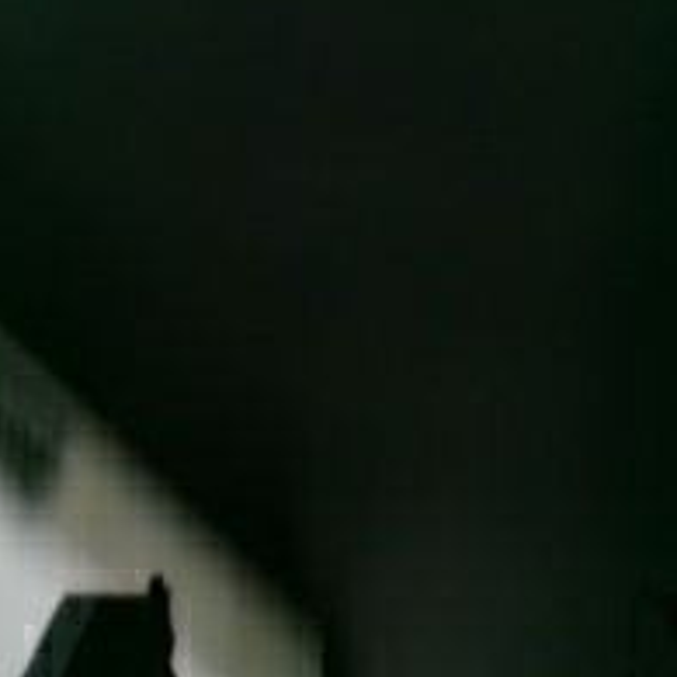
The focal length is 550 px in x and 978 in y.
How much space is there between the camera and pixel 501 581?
0.154 m

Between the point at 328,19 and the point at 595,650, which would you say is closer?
the point at 328,19

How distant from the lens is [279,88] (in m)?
0.135

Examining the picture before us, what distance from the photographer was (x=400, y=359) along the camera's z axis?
0.145 meters

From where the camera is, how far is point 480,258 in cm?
14.2

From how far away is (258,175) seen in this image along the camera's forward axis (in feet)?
0.453

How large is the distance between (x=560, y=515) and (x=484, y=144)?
0.063m

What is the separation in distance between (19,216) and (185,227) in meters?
0.040

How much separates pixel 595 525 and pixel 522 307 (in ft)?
0.141

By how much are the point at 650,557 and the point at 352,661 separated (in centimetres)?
8.7

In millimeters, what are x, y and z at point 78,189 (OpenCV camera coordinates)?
(-64, -21, 138)

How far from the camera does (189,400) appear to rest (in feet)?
0.477

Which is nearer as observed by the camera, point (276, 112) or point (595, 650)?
point (276, 112)

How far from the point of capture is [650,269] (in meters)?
0.143

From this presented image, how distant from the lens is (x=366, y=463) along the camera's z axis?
0.488 ft

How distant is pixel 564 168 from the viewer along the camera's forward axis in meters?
0.140

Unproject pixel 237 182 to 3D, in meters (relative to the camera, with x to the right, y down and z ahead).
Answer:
(-0.025, -0.022, 0.138)

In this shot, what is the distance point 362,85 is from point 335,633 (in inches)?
3.34

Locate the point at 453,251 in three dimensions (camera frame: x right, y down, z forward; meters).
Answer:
(0.030, -0.013, 0.141)

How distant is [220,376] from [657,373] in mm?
118
